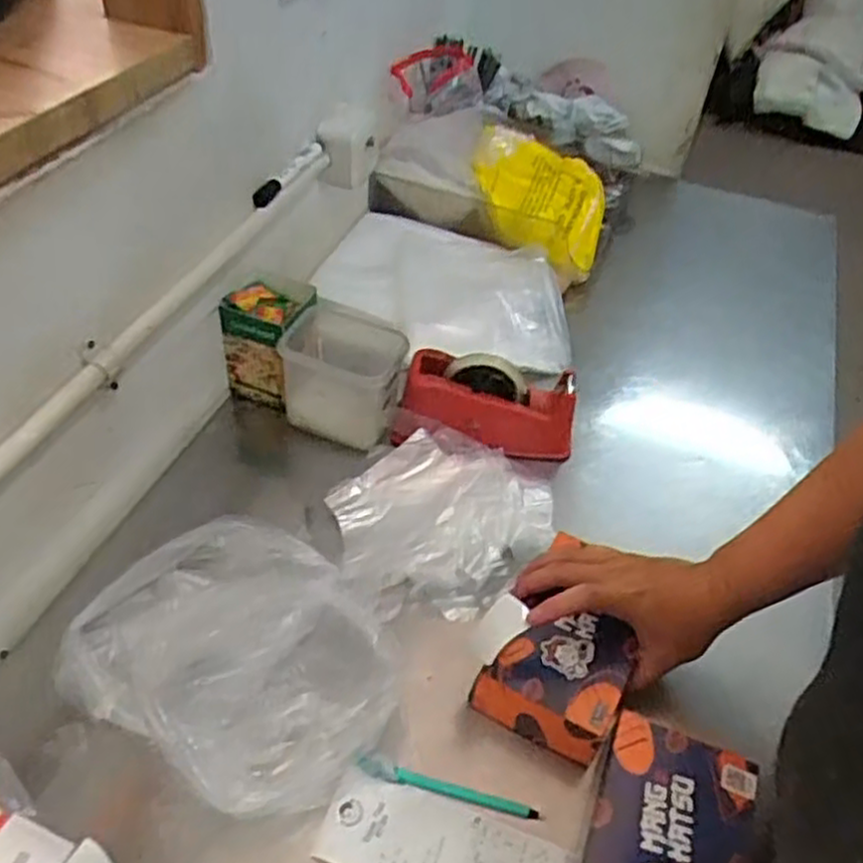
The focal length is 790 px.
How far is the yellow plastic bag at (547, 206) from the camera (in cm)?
113.7
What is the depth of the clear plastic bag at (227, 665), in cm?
67.0
